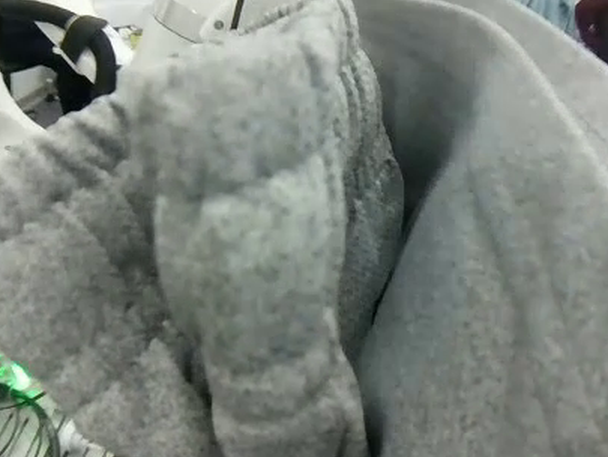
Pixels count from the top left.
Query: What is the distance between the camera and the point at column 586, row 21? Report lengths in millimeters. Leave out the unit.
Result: 3078
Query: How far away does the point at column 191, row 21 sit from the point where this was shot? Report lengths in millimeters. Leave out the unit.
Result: 335
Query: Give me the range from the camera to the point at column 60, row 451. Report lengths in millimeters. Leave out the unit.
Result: 710
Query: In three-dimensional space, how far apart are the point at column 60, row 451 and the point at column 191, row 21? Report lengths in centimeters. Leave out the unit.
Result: 66.6
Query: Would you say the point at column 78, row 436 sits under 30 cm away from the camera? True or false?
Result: False.
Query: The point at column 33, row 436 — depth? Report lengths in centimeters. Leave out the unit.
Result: 72.1
